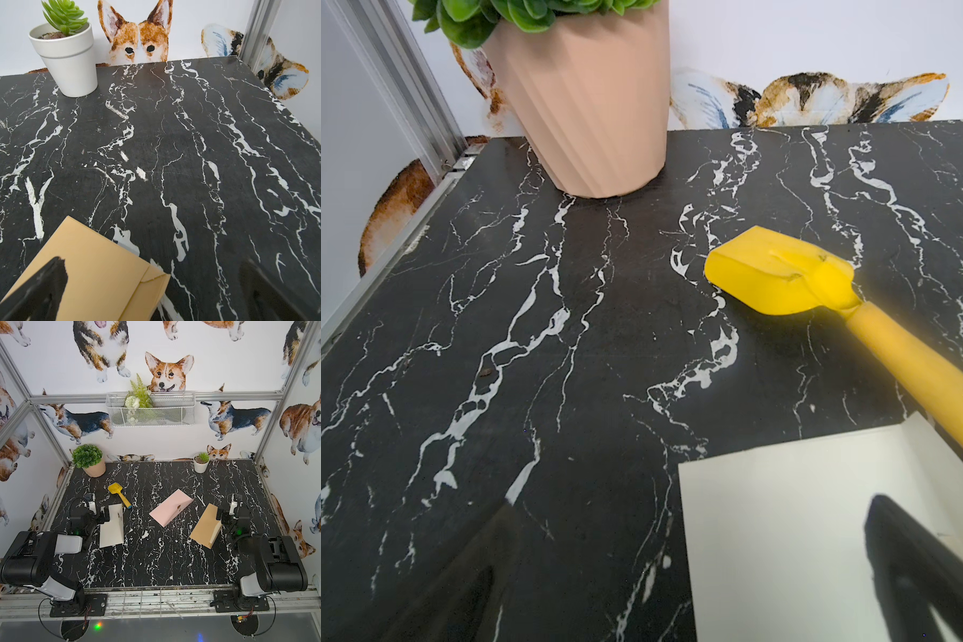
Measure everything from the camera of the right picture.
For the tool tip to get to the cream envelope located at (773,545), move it 0.033 m right, 0.056 m down and 0.028 m forward.
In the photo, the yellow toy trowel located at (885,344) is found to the right of the gripper.
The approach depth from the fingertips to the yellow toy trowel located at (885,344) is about 0.086 m.
